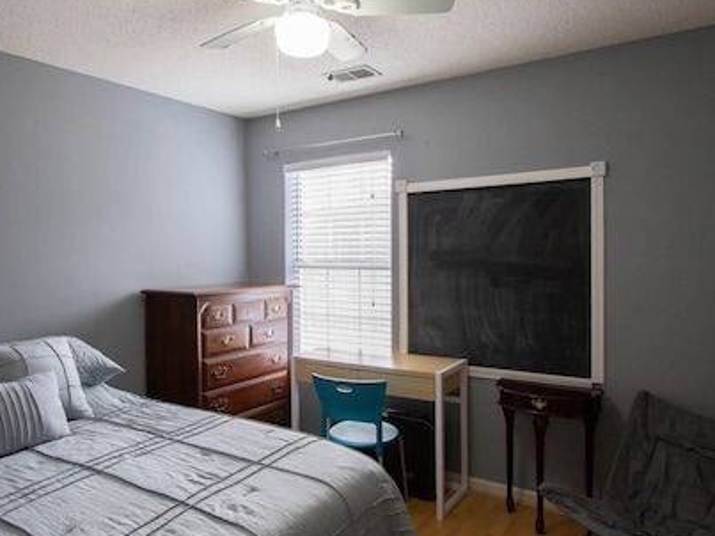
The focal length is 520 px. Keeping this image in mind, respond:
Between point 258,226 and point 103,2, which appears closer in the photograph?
point 103,2

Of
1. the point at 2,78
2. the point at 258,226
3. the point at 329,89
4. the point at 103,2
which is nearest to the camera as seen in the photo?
the point at 103,2

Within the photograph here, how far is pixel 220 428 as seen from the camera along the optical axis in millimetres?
2190

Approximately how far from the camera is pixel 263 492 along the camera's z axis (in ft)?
5.32

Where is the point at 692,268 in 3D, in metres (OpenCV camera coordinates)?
(1.67, 0.00, 2.62)

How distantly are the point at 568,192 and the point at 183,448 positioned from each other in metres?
2.35

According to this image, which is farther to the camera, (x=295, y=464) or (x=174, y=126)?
(x=174, y=126)

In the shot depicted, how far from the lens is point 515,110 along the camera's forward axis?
3.08 m

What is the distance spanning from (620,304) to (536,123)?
1.12 m

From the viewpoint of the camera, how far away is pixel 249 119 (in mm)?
4177

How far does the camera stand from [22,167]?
2836mm

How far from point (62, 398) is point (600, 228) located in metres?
2.80

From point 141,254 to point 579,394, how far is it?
2.79 meters

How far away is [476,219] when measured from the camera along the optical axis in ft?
10.5

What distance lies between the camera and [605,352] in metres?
2.82

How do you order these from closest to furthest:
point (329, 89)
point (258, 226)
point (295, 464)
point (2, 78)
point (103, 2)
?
1. point (295, 464)
2. point (103, 2)
3. point (2, 78)
4. point (329, 89)
5. point (258, 226)

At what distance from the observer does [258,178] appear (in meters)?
4.13

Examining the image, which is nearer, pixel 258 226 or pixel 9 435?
pixel 9 435

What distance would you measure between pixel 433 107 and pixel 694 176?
59.5 inches

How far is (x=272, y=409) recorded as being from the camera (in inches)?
140

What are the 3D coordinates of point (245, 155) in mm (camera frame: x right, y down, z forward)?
(-911, -914, 4191)

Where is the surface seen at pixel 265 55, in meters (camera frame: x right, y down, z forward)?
(-0.51, -1.17, 2.85)

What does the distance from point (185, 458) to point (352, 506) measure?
65cm
